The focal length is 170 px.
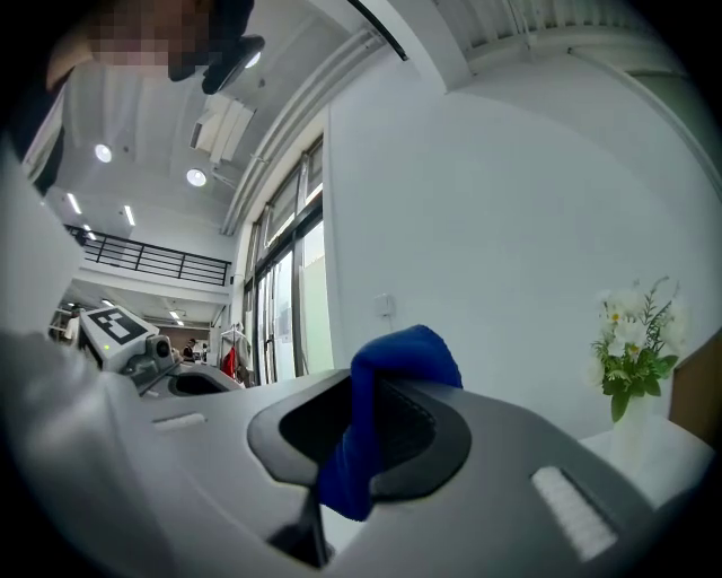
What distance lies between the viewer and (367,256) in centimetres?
84.8

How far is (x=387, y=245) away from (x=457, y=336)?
19.15 inches

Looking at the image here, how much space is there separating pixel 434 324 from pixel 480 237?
346mm

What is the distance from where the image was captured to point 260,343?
2.552 metres

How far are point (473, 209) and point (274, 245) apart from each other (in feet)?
8.483

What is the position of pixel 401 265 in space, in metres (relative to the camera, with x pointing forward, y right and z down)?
(0.715, 0.157, -0.093)

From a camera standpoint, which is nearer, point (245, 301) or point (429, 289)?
point (429, 289)

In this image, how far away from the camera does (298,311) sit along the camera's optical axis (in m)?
1.754

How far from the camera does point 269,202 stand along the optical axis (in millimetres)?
3769

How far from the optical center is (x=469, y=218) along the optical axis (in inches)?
21.46

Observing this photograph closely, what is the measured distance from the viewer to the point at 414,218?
27.56 inches

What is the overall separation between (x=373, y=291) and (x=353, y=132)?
139.0 centimetres

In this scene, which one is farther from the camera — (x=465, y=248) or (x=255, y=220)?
(x=255, y=220)

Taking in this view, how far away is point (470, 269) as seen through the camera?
529 mm

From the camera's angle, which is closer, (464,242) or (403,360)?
(403,360)

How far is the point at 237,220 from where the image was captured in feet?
14.436

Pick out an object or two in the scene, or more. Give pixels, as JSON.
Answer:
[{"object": "cloth", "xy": [361, 411]}]

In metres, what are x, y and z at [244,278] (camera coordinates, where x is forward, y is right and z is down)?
(3.756, -2.970, -0.234)
